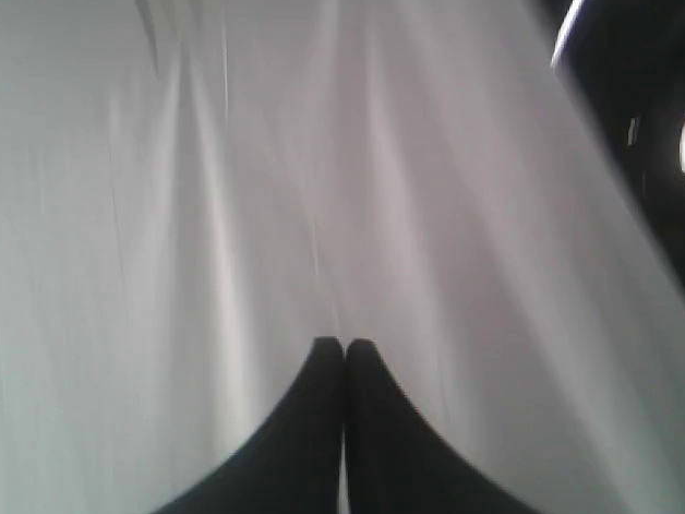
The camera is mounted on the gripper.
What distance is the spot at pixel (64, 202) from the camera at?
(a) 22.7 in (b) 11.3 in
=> a
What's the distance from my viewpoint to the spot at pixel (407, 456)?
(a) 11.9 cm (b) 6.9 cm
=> b
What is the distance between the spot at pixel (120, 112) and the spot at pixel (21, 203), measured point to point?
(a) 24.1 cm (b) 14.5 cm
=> b
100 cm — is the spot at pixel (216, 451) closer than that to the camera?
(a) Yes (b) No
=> a
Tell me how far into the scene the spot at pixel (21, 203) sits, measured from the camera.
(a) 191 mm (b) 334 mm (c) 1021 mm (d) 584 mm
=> d
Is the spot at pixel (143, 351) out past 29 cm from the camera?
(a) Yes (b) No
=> a
